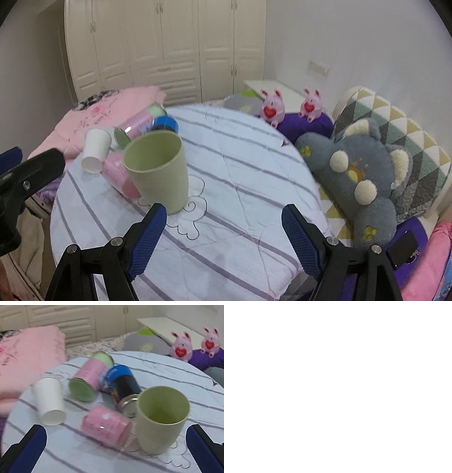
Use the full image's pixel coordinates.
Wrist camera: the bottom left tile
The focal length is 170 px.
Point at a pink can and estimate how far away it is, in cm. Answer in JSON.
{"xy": [105, 427], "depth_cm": 26.0}
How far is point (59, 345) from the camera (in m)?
1.21
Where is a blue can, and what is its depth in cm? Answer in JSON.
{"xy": [123, 389], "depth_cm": 33.1}
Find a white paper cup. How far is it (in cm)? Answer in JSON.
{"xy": [49, 401], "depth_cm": 30.6}
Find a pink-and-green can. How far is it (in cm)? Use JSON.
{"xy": [88, 376], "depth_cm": 36.0}
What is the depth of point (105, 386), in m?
0.42
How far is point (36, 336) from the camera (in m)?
1.22
